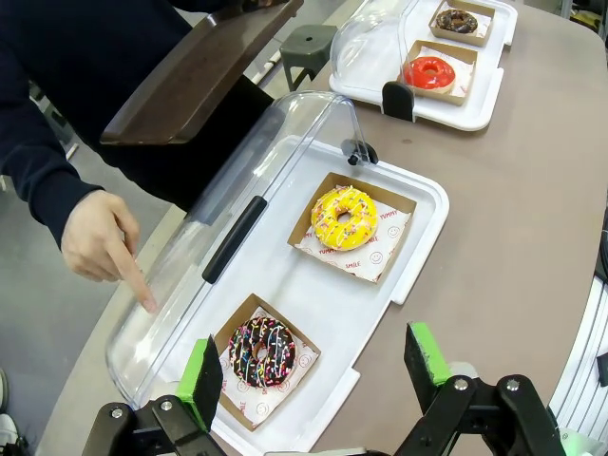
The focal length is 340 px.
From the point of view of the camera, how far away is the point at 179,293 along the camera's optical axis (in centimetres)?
32.4

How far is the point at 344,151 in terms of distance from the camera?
0.50m

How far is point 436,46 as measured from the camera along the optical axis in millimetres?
573

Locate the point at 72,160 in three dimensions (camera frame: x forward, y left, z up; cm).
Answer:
(252.6, 203.8, 64.0)

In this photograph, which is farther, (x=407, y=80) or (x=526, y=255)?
(x=407, y=80)

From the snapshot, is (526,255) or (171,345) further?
(526,255)

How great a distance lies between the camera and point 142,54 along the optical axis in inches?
19.32

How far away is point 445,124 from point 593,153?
282 mm

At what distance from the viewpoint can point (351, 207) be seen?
1.560 ft

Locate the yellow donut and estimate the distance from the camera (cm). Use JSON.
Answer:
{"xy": [344, 217], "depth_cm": 48.3}

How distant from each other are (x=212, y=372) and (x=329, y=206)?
37.6 centimetres

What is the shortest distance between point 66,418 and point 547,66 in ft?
8.44

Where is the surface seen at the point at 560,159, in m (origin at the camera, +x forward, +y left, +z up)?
(0.444, -0.424, 0.120)

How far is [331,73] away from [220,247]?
0.50m

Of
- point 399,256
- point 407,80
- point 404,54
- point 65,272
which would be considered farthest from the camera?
point 65,272

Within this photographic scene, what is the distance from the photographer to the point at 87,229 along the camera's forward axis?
0.990ft

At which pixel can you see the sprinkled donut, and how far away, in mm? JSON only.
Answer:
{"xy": [261, 351], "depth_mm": 431}

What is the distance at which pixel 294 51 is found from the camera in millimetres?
1516

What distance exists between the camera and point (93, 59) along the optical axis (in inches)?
17.09
